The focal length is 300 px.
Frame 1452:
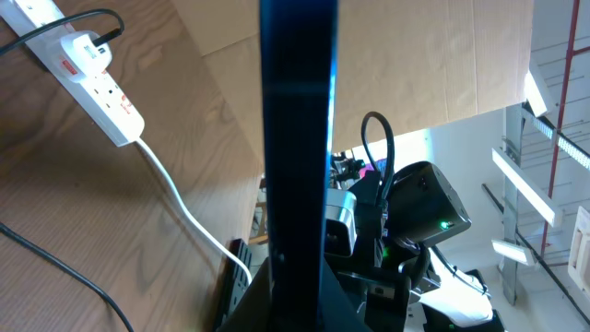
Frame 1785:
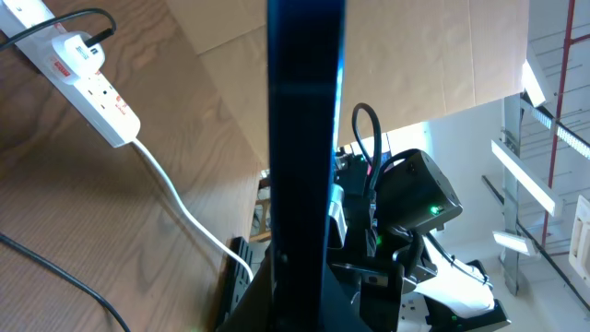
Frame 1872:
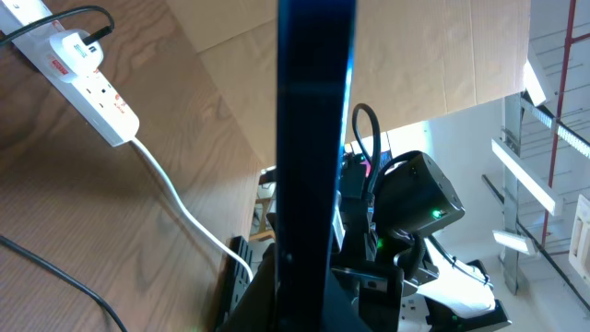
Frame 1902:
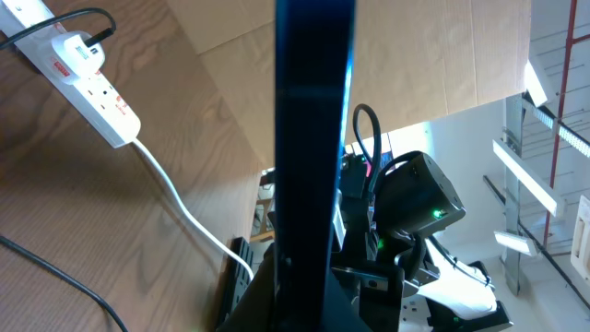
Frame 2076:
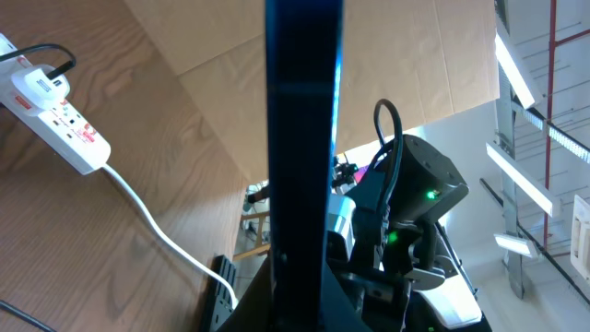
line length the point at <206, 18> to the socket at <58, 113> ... 43.7 cm
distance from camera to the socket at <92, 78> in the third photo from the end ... 40.0 cm
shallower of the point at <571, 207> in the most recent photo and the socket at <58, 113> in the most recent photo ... the socket at <58, 113> in the most recent photo
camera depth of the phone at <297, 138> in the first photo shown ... 5.0 cm
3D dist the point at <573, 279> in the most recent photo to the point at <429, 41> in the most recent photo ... 464.1 cm
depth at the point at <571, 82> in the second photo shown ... 295.4 cm
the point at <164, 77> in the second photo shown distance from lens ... 61.5 cm
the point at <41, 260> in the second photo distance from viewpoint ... 30.2 cm
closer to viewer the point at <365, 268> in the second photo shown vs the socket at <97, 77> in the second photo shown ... the point at <365, 268> in the second photo shown
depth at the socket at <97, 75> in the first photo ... 40.2 cm
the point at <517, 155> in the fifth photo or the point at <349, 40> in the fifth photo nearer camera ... the point at <349, 40> in the fifth photo
